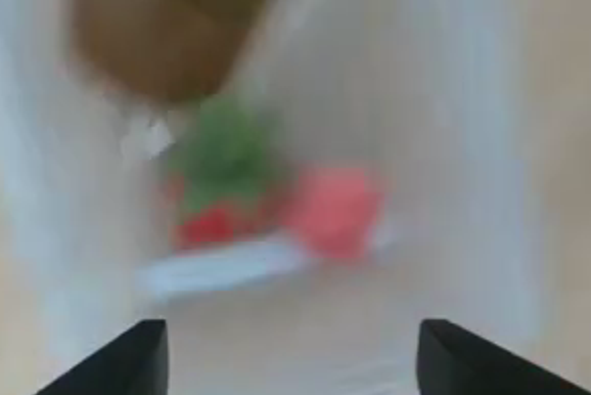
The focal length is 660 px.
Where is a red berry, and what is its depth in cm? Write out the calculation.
Position in the image: (330, 207)
Opposite edges: (322, 256), (342, 168)
Apparent span = sqrt((342 - 322)^2 + (256 - 168)^2) = 90 px
True span: about 2.6 cm
Distance = focal length * true span / apparent span = 660 * 2.6 / 90 = 19.1 cm
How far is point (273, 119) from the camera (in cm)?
20.8
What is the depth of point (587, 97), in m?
0.212
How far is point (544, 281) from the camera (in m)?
0.219
